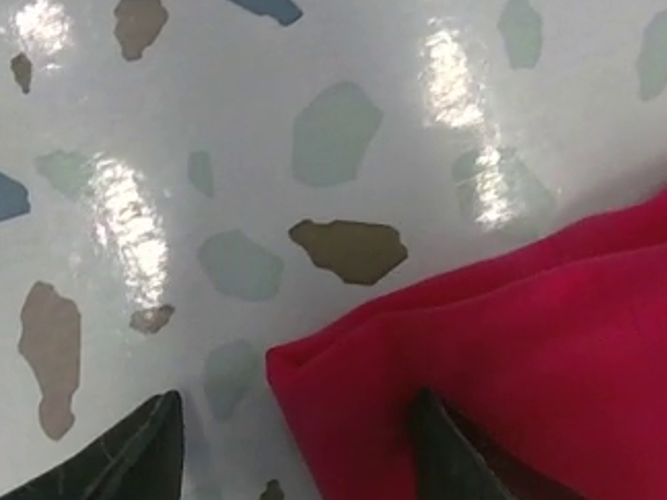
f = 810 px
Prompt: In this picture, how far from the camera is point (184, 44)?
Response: 13.8 cm, roughly.

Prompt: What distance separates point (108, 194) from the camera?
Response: Close to 14.4 cm.

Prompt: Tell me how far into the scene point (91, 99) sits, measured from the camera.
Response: Estimated at 14.0 cm.

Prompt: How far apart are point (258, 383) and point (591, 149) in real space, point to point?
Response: Around 7.3 cm.

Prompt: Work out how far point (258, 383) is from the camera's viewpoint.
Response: It's roughly 15.2 cm from the lens.

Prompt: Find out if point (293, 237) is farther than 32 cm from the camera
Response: No.

